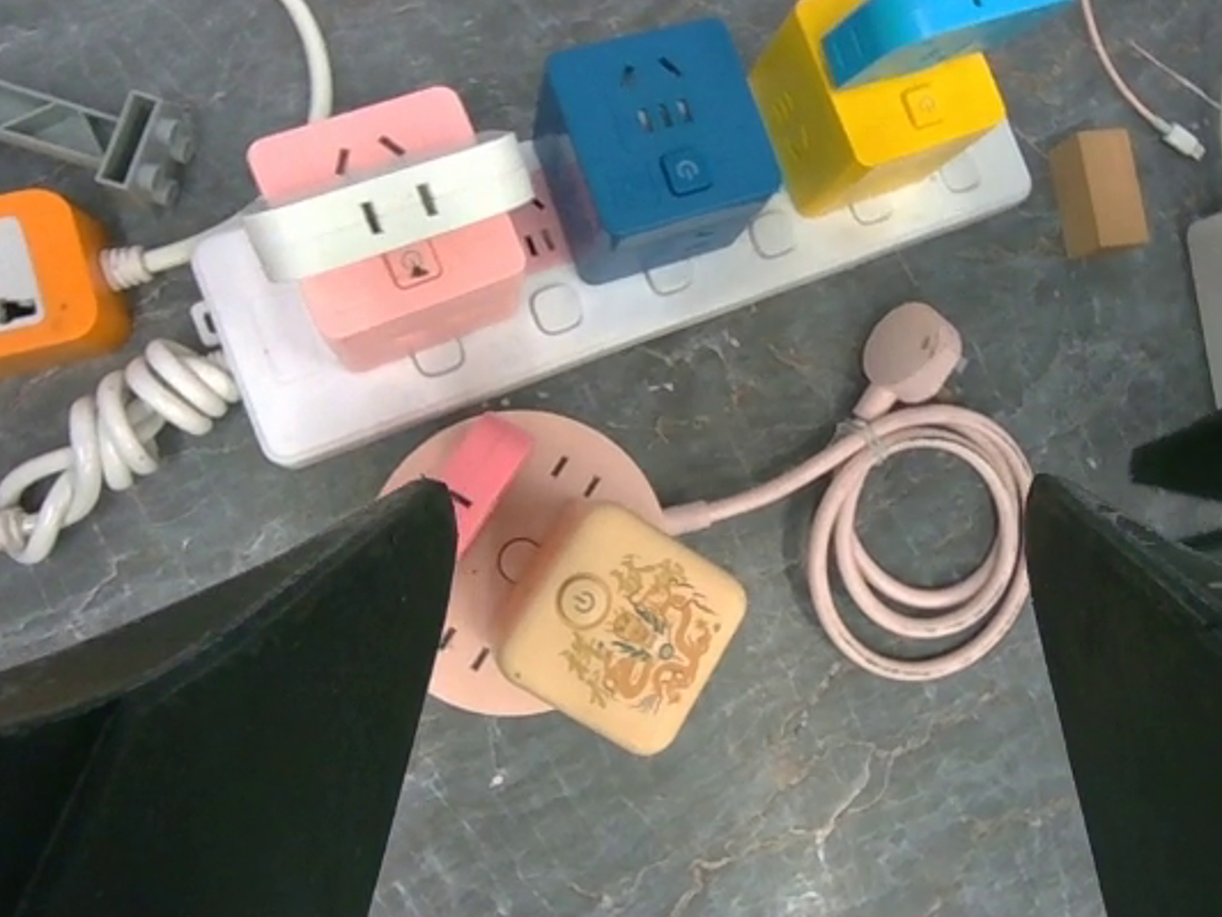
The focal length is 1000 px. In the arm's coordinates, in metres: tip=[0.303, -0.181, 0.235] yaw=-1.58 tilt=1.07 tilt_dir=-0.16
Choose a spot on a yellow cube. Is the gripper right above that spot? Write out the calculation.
Yellow cube: pixel (874, 102)
Spot straight below the gripper: (608, 525)
Error right in the image ~ 0.081 m
Error up in the image ~ 0.134 m
Image right, in the arm's axes = (cos(yaw), sin(yaw)) = (cos(-1.58), sin(-1.58)) = (-0.009, -1.000)
Image up, in the arm's axes = (-sin(yaw), cos(yaw)) = (1.000, -0.009)
Move = error right * image right + error up * image up = 0.081 * (-0.009, -1.000) + 0.134 * (1.000, -0.009) = (0.133, -0.082) m
Goal = tip + move = (0.303, -0.181) + (0.133, -0.082) = (0.436, -0.263) m
Distance to move = sqrt(0.133**2 + (-0.082)**2) = 0.156 m
Lined up (within 0.02 m)? 0.156 >= 0.02, so no
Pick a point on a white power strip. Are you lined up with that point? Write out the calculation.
White power strip: pixel (451, 389)
Spot straight below the gripper: (608, 525)
Error right in the image ~ -0.045 m
Error up in the image ~ 0.046 m
Image right, in the arm's axes = (cos(yaw), sin(yaw)) = (cos(-1.58), sin(-1.58)) = (-0.009, -1.000)
Image up, in the arm's axes = (-sin(yaw), cos(yaw)) = (1.000, -0.009)
Move = error right * image right + error up * image up = -0.045 * (-0.009, -1.000) + 0.046 * (1.000, -0.009) = (0.046, 0.045) m
Goal = tip + move = (0.303, -0.181) + (0.046, 0.045) = (0.349, -0.136) m
Distance to move = sqrt(0.046**2 + 0.045**2) = 0.064 m
Lined up (within 0.02 m)? 0.064 >= 0.02, so no
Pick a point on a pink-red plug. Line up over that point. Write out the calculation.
Pink-red plug: pixel (485, 472)
Spot straight below the gripper: (608, 525)
Error right in the image ~ -0.034 m
Error up in the image ~ 0.015 m
Image right, in the arm's axes = (cos(yaw), sin(yaw)) = (cos(-1.58), sin(-1.58)) = (-0.009, -1.000)
Image up, in the arm's axes = (-sin(yaw), cos(yaw)) = (1.000, -0.009)
Move = error right * image right + error up * image up = -0.034 * (-0.009, -1.000) + 0.015 * (1.000, -0.009) = (0.015, 0.034) m
Goal = tip + move = (0.303, -0.181) + (0.015, 0.034) = (0.318, -0.147) m
Distance to move = sqrt(0.015**2 + 0.034**2) = 0.037 m
Lined up before the move (within 0.02 m)? 0.037 >= 0.02, so no
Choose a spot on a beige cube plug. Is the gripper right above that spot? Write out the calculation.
Beige cube plug: pixel (628, 626)
Spot straight below the gripper: (608, 525)
Error right in the image ~ 0.006 m
Error up in the image ~ -0.028 m
Image right, in the arm's axes = (cos(yaw), sin(yaw)) = (cos(-1.58), sin(-1.58)) = (-0.009, -1.000)
Image up, in the arm's axes = (-sin(yaw), cos(yaw)) = (1.000, -0.009)
Move = error right * image right + error up * image up = 0.006 * (-0.009, -1.000) + (-0.028) * (1.000, -0.009) = (-0.028, -0.006) m
Goal = tip + move = (0.303, -0.181) + (-0.028, -0.006) = (0.275, -0.187) m
Distance to move = sqrt((-0.028)**2 + (-0.006)**2) = 0.029 m
Lined up (within 0.02 m)? 0.029 >= 0.02, so no
